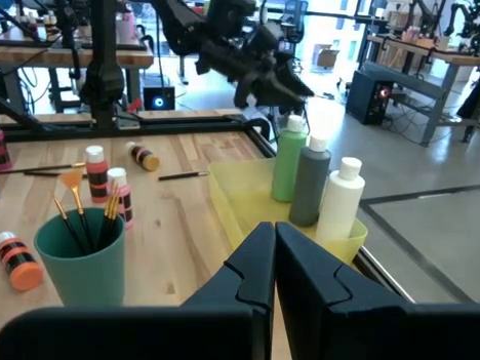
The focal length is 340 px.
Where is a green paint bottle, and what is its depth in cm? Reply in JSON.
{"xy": [293, 136], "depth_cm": 58.2}
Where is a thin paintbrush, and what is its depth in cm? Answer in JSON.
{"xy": [68, 224], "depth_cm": 35.9}
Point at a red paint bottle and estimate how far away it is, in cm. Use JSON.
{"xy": [97, 164], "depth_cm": 55.7}
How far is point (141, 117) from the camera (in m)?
0.91
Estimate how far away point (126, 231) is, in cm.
53.3
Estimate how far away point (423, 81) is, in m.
3.13
